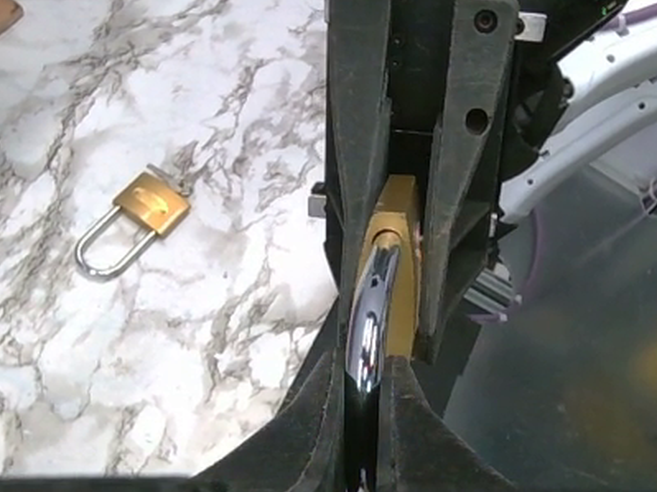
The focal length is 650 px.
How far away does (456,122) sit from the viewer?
21.5 centimetres

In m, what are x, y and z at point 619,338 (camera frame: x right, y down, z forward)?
(0.353, 0.111, 0.744)

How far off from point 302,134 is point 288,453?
680 mm

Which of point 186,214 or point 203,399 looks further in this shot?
point 186,214

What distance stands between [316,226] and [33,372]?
11.89 inches

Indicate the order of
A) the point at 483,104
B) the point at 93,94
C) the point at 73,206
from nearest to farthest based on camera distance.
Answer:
the point at 483,104 → the point at 73,206 → the point at 93,94

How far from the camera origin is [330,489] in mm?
95

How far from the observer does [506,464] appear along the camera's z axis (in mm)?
634

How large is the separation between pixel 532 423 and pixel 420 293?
532mm

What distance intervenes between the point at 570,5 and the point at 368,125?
13.1 centimetres

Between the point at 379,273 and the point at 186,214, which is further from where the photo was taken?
the point at 186,214

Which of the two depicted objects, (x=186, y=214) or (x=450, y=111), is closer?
(x=450, y=111)

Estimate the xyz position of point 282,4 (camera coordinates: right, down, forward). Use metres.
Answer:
(-0.055, -0.299, 0.829)

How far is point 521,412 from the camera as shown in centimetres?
66.5

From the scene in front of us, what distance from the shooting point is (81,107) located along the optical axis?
2.259ft

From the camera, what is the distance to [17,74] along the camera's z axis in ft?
2.250

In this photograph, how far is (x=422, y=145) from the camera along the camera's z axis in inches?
9.68

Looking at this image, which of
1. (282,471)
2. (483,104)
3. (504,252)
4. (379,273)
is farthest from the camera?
(504,252)

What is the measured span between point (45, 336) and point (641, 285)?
26.79 inches

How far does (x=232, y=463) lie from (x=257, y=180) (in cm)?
63.2

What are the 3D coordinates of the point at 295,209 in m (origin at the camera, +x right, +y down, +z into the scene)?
(-0.033, -0.038, 0.704)

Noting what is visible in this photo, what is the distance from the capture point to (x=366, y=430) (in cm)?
12.3

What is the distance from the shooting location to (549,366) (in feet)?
2.294
